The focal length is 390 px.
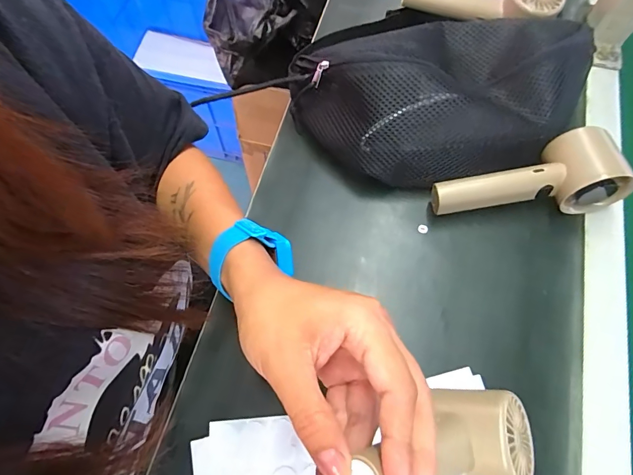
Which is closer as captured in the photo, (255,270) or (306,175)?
(255,270)

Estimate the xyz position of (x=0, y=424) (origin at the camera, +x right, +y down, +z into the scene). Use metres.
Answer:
(-0.147, 0.087, 0.179)

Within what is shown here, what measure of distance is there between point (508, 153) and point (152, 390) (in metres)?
0.35

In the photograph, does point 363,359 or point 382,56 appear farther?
point 382,56

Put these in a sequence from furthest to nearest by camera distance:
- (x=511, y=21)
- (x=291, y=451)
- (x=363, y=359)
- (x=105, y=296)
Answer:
1. (x=511, y=21)
2. (x=291, y=451)
3. (x=105, y=296)
4. (x=363, y=359)

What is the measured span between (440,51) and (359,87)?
8.7 cm

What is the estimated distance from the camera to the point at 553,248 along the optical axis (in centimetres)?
35.7

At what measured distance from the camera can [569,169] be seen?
1.122ft

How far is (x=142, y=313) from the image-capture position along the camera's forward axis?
24.0 centimetres

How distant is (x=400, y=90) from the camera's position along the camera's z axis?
34.5 centimetres

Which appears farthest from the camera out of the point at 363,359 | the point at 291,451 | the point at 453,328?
the point at 453,328

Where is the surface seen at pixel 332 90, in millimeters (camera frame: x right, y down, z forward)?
(14, -136, 365)

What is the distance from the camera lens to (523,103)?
354mm

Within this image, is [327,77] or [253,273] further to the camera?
[327,77]

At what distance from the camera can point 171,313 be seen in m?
0.26

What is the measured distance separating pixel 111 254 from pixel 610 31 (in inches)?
20.76

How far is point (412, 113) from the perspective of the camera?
0.35 metres

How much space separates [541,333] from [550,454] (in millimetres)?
88

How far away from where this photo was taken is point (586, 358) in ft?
1.06

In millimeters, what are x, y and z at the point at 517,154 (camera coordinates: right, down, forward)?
(178, -74, 356)

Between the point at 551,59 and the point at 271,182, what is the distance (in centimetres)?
27.8

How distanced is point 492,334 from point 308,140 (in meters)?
0.25

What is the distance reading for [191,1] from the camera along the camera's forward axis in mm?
1244
